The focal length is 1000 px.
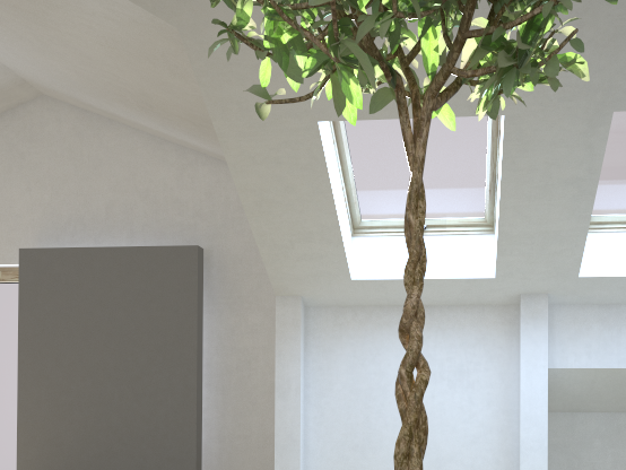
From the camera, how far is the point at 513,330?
24.9 ft

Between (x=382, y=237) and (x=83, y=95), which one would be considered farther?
(x=83, y=95)

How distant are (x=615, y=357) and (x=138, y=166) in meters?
4.45

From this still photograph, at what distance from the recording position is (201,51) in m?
5.46

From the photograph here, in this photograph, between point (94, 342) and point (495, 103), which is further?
point (94, 342)

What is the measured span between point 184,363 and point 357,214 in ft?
7.15

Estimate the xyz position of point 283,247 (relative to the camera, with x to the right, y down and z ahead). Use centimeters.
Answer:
(-21, 9, 712)

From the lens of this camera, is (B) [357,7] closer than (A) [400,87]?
Yes

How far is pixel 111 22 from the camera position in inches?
227

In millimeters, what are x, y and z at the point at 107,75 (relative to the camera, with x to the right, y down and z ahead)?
(-1431, -1096, 7293)

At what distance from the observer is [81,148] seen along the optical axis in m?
9.29

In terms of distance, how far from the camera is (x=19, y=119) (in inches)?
371

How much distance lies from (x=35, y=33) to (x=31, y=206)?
107 inches

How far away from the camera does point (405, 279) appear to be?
5.33 feet

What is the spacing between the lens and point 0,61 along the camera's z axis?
858 centimetres

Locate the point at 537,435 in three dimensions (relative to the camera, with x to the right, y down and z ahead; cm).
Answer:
(166, 147, 726)

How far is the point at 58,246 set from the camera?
9161mm

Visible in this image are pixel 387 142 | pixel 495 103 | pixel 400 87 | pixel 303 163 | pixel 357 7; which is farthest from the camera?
pixel 387 142

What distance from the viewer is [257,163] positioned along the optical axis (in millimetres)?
6273

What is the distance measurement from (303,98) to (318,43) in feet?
0.89

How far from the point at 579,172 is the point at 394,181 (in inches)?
53.6

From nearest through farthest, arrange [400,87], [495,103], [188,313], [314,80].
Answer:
[400,87] < [495,103] < [314,80] < [188,313]

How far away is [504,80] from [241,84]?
4.16 meters
